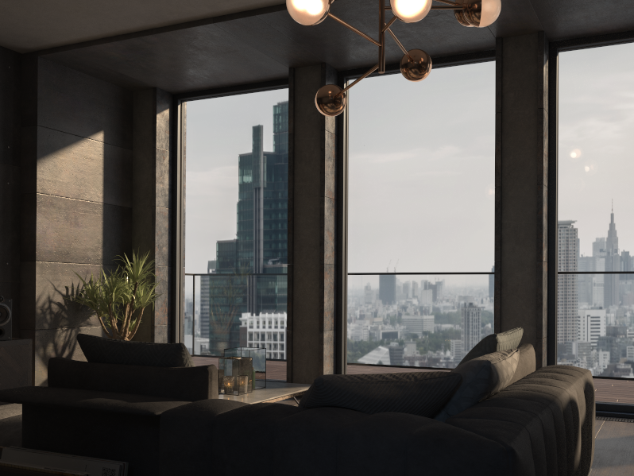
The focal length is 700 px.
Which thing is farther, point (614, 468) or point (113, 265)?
point (113, 265)

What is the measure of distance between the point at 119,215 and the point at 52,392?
4837 millimetres

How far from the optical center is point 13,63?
6.43 m

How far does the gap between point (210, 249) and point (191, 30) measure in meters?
2.31

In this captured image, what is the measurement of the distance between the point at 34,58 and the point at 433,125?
3563 millimetres

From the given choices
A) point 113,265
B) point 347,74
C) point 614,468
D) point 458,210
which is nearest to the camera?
point 614,468

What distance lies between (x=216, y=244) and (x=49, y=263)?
5.22 ft

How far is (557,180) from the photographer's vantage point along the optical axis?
18.6 feet

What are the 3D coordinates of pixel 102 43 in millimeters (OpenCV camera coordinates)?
(-1787, -1615, 6079)

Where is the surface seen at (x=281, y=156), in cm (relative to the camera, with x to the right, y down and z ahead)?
(-34, -79, 691)

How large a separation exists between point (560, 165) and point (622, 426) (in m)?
2.11

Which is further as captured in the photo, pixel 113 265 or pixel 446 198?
pixel 113 265

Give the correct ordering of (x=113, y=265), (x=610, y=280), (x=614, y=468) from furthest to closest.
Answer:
(x=113, y=265) → (x=610, y=280) → (x=614, y=468)

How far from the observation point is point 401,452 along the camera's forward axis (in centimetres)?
182

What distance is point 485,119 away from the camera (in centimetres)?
600

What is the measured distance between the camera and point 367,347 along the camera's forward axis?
6346 mm

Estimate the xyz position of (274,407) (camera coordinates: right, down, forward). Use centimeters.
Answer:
(-13, 52, 213)

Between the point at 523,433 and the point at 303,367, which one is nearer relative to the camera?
the point at 523,433

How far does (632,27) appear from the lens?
5.42 meters

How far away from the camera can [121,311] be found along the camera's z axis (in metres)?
7.17

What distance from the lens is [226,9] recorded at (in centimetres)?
542

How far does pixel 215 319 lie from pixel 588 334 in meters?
3.60

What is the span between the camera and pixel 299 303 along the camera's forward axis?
6.40 m
